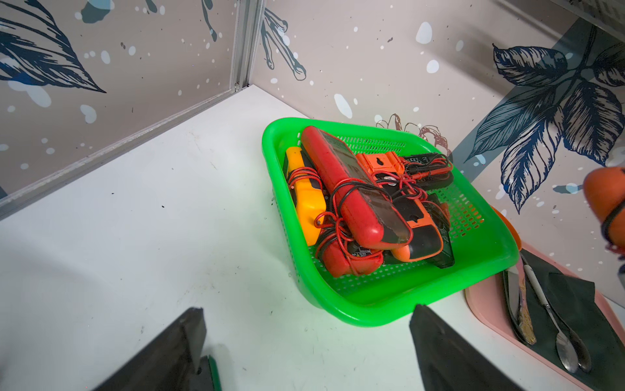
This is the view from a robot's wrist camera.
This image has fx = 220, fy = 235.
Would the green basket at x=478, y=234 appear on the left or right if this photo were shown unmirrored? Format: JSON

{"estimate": "right"}

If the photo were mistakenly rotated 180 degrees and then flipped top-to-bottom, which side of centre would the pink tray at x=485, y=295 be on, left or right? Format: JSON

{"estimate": "left"}

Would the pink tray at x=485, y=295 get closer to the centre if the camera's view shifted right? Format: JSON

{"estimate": "yes"}

